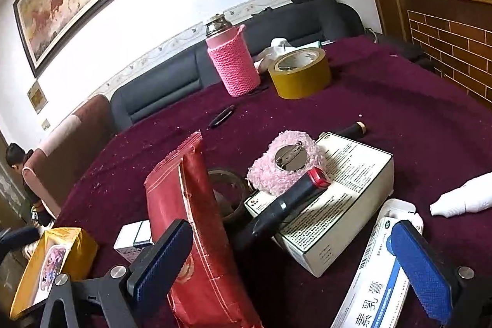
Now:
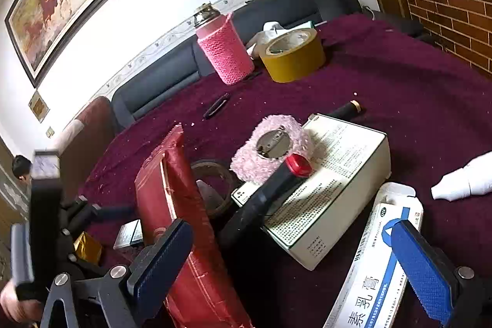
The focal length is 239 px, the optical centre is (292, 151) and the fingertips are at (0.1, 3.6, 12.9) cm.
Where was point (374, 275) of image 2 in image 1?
[379, 280]
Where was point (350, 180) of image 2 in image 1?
[360, 194]
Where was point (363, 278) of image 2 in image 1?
[369, 283]
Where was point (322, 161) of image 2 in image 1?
[333, 176]
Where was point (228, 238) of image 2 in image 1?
[243, 243]
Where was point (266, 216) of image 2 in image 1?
[283, 224]
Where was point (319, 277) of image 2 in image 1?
[325, 283]
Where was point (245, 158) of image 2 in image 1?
[263, 169]
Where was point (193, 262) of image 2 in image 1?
[208, 265]
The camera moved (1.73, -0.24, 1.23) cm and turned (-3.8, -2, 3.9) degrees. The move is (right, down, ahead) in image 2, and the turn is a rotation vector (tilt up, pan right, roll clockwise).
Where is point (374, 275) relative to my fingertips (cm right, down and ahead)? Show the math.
Same point in image 1: (379, 280)
Lens distortion: too large to triangulate
Estimated depth ~ 11.9 cm
Right of the camera ~ 4.8 cm
Down from the camera ~ 7.2 cm
Offset = (right, down, depth) - fingertips = (4.8, 7.2, 11.9) - (0.1, 3.6, 12.9) = (4.7, 3.6, -1.0) cm
If I closed now, would that point be between the fingertips? no
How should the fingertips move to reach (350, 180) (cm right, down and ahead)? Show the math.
Same point in image 1: (360, 194)
Lens distortion: small
With the camera's turn undone = (360, 194) rotated by (3.8, 2, -3.9) degrees = (371, 173)
Parallax in x = 371 - 350 = 21 px
Pixels from centre = 371 - 292 = 79 px
Depth = (focal length * move right - pixels from centre * move ahead) / parallax = (239 * 1.73 - 79 * 1.23) / 21 = (413.47 - 97.17) / 21 = 316.3 / 21 = 15.1 cm
Right of the camera = (x - centre x) * depth / focal length = (350 - 292) * 15.1 / 239 = 3.7 cm
Down from the camera = (y - centre y) * depth / focal length = (180 - 151) * 15.1 / 239 = 1.8 cm
Offset = (right, down, depth) - fingertips = (3.7, 1.8, 15.1) - (0.1, 3.6, 12.9) = (3.6, -1.8, 2.2) cm
If I closed now, would that point be between the fingertips? no
